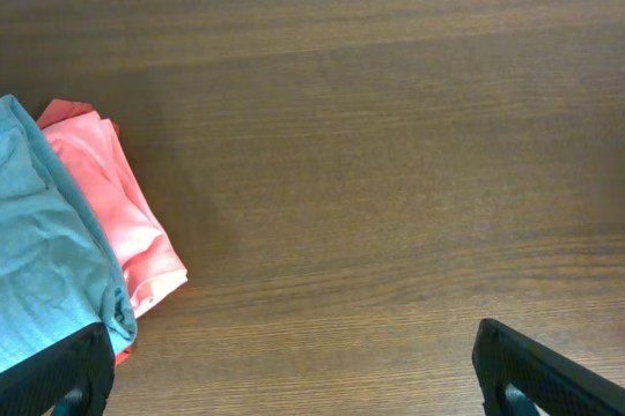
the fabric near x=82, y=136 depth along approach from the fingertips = 9 inches
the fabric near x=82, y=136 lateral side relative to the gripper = Left
